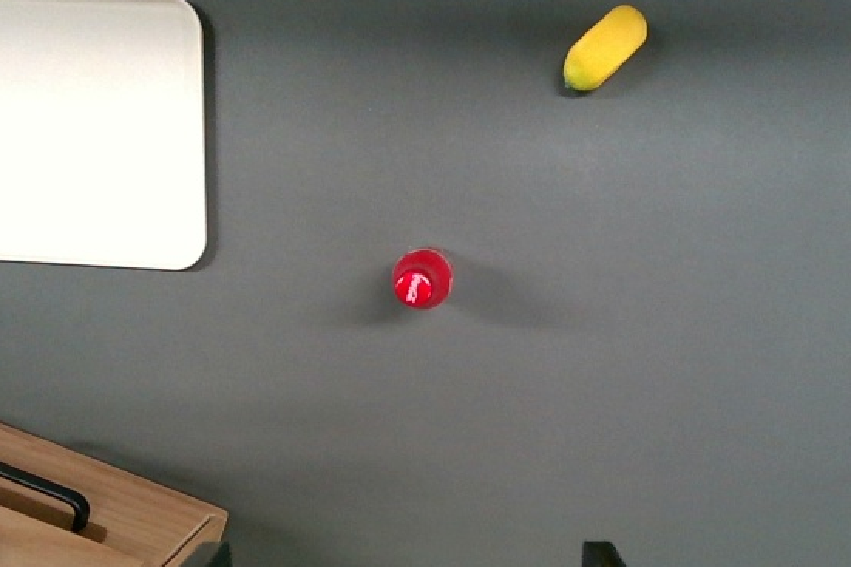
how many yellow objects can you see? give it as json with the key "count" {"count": 1}
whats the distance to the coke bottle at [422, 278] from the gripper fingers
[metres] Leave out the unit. 0.301
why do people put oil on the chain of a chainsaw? it cuts down friction and heat so the chain and bar wear more slowly.
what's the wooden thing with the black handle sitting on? a grey surface
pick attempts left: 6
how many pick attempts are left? 6 attempts
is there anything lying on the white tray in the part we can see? no, it's empty
